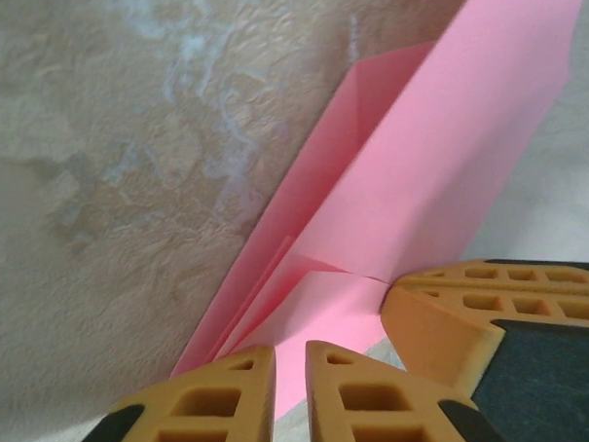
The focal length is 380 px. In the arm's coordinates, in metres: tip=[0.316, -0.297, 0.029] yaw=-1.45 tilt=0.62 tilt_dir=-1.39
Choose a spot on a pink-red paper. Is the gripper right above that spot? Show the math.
Pink-red paper: pixel (401, 168)
Where the gripper would land: (277, 347)
Gap right in the image ~ 0.039 m
Gap up in the image ~ 0.041 m
Image right, in the arm's axes = (cos(yaw), sin(yaw)) = (cos(-1.45), sin(-1.45)) = (0.121, -0.993)
Image up, in the arm's axes = (-sin(yaw), cos(yaw)) = (0.993, 0.121)
Move = gap right * image right + gap up * image up = 0.039 * (0.121, -0.993) + 0.041 * (0.993, 0.121) = (0.045, -0.034) m
Target = tip + move = (0.316, -0.297) + (0.045, -0.034) = (0.361, -0.331) m
Length of the move = sqrt(0.045**2 + (-0.034)**2) = 0.056 m
Lined up (within 0.02 m)? 0.056 >= 0.02, so no
